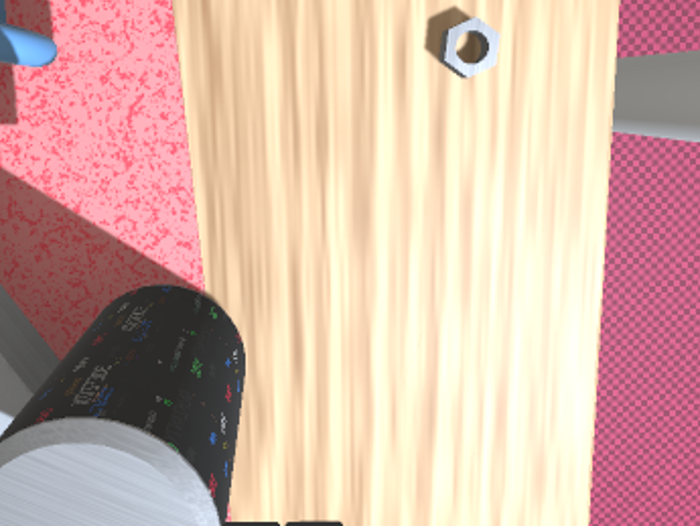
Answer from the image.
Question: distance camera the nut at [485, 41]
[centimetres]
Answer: 25.7 centimetres

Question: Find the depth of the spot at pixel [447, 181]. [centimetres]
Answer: 27.7 centimetres

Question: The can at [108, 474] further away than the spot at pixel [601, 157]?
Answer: no

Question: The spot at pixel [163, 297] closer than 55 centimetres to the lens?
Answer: yes

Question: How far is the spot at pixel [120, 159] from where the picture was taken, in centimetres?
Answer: 25.9 centimetres

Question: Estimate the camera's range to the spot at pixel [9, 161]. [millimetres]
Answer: 255 millimetres

